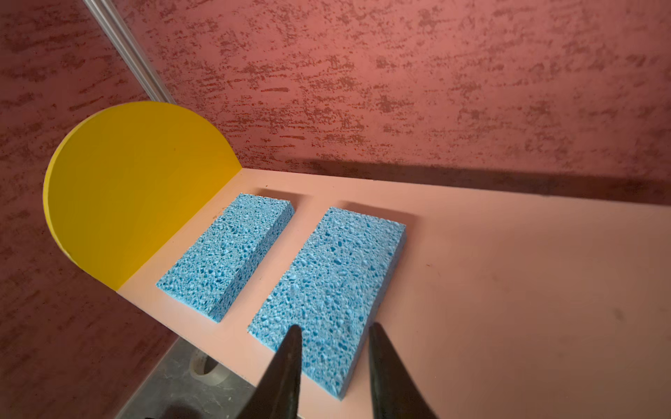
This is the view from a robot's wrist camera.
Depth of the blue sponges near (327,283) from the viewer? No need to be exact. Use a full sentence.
Measured from the camera, the blue sponges near (327,283) is 7 inches away.
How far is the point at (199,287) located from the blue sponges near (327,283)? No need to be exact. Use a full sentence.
The distance from the point at (199,287) to the blue sponges near (327,283) is 4 inches.
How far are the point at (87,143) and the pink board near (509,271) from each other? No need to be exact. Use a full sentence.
The straight-line distance between the point at (87,143) and the pink board near (509,271) is 14 inches.
